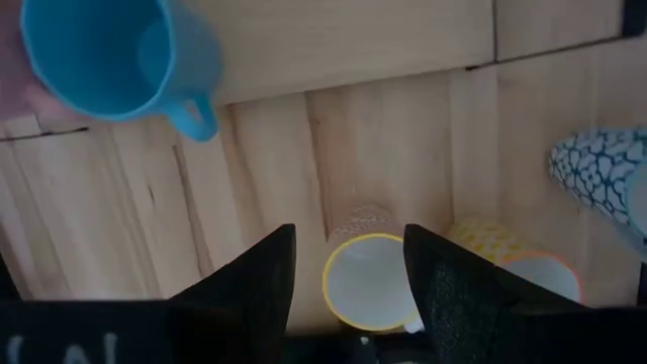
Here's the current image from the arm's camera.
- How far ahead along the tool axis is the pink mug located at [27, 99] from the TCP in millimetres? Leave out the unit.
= 117
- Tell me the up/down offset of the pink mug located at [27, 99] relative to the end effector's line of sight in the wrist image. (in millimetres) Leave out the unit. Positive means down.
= -36
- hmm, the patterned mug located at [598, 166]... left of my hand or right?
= right
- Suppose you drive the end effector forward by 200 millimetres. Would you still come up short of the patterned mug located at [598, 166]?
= No.
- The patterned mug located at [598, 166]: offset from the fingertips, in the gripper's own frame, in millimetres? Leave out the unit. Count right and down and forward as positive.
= 211, 20, 157
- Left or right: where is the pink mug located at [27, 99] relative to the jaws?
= left
